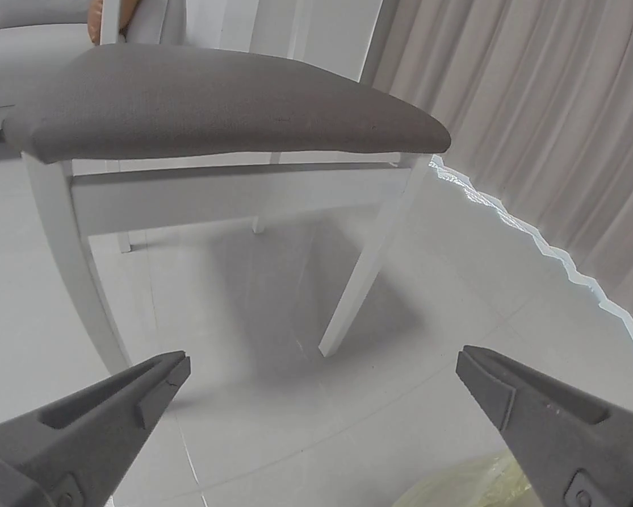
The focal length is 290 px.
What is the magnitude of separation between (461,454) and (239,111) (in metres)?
0.618

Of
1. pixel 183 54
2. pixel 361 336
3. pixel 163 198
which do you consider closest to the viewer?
pixel 163 198

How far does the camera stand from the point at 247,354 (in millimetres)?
519

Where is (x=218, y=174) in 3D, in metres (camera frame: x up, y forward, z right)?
(0.057, 0.205, -0.073)

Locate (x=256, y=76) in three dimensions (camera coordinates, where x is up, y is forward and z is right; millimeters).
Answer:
(176, 259, -61)

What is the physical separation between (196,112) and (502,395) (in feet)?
0.617

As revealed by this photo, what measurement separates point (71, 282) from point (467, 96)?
174.2cm

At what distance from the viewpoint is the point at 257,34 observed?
1.356m

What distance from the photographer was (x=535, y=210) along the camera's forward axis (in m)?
1.173

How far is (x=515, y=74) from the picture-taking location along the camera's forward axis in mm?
1093

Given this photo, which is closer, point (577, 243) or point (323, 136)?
point (323, 136)

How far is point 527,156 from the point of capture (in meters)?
1.156

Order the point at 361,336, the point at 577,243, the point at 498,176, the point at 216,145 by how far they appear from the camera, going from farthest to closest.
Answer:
the point at 498,176 > the point at 577,243 > the point at 361,336 > the point at 216,145

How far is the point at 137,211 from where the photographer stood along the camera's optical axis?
0.182 metres

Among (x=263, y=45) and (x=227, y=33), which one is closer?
(x=227, y=33)

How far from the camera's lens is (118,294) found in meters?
0.524

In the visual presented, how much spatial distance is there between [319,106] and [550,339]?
927mm

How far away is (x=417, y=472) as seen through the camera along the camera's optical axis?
0.422 m

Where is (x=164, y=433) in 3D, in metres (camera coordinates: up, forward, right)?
(-0.275, 0.382, -0.223)

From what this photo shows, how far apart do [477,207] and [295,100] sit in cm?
133.0

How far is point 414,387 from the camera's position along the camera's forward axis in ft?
1.780

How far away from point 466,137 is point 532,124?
0.350 metres
